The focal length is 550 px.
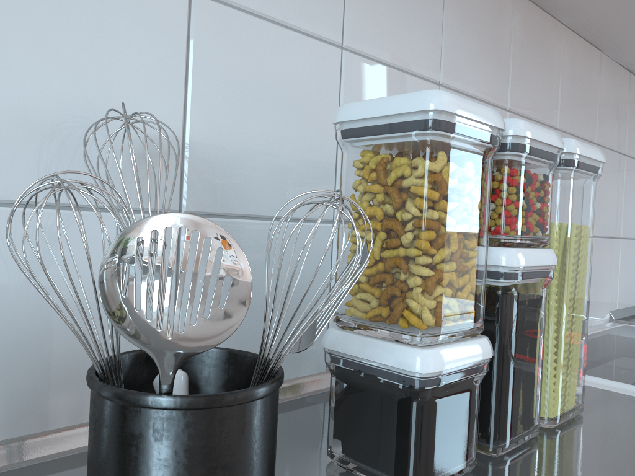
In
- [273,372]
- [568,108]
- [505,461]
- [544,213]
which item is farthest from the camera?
[568,108]

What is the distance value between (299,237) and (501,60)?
19.0 inches

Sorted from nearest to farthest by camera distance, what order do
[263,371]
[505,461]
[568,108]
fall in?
[263,371]
[505,461]
[568,108]

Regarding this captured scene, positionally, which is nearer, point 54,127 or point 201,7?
point 54,127

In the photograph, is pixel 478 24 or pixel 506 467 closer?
pixel 506 467

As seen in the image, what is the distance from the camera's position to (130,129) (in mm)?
425

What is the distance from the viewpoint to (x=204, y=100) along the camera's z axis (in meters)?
0.47

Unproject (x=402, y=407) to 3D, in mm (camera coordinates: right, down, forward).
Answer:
(65, 113, 353)

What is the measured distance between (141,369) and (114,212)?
0.11m

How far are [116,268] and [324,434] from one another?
1.00 feet

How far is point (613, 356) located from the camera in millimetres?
815

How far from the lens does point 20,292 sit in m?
0.38

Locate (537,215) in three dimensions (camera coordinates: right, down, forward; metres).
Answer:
(0.19, -0.01, 0.45)

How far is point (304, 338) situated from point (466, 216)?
159 mm

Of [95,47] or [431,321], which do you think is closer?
[431,321]

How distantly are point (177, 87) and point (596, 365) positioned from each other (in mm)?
660

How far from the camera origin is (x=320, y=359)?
0.58 metres

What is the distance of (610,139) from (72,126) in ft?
3.67

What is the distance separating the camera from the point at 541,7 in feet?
2.98

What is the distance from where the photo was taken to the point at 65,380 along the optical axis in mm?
400

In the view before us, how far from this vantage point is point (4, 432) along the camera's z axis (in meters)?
0.37

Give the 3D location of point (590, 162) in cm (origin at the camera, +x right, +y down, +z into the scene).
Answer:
(27, -6, 51)

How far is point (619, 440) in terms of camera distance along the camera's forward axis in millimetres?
472
